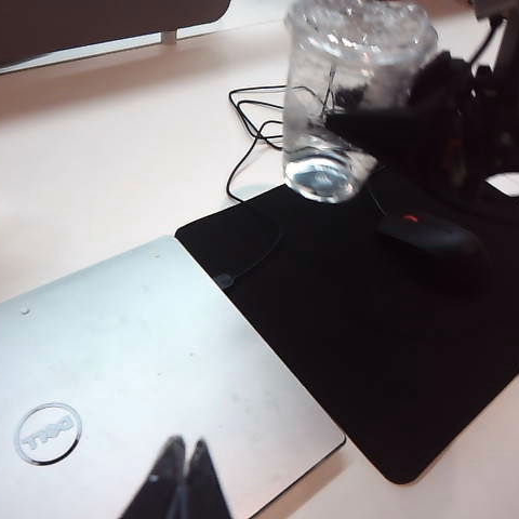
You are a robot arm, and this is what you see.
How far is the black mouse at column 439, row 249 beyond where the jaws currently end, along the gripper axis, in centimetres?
It's 34.2 cm.
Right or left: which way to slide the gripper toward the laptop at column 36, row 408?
Looks like left.
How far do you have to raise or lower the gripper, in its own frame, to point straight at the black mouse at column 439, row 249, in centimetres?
Move 13.3 cm down.
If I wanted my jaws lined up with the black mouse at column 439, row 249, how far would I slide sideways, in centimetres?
Best guess: 19.4 cm to the right.
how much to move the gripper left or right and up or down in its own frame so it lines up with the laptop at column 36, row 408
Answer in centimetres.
Shift 12.4 cm to the left and 16.4 cm down.
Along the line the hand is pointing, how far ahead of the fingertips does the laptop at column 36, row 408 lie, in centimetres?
17.2 cm ahead.
